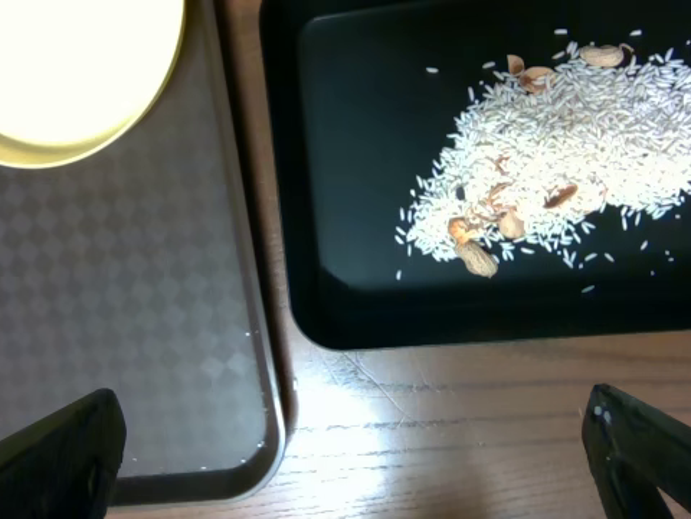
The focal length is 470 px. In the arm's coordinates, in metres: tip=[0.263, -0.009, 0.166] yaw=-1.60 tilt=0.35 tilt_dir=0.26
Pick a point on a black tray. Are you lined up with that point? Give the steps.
Black tray: at (366, 113)
Spot straight below the gripper: (377, 290)
Offset right in the picture: about -0.007 m
Offset up in the picture: about 0.099 m
Picture right, in the arm's axes = (cos(yaw), sin(yaw)) = (cos(-1.60), sin(-1.60)) = (-0.029, -1.000)
Picture up, in the arm's axes = (-sin(yaw), cos(yaw)) = (1.000, -0.029)
Move = offset right * picture right + offset up * picture up = -0.007 * (-0.029, -1.000) + 0.099 * (1.000, -0.029) = (0.099, 0.004) m
Goal = tip + move = (0.263, -0.009) + (0.099, 0.004) = (0.362, -0.005) m
Length of the move = sqrt(0.099^2 + 0.004^2) = 0.099 m
Lined up (within 0.02 m)? 0.099 >= 0.02, so no
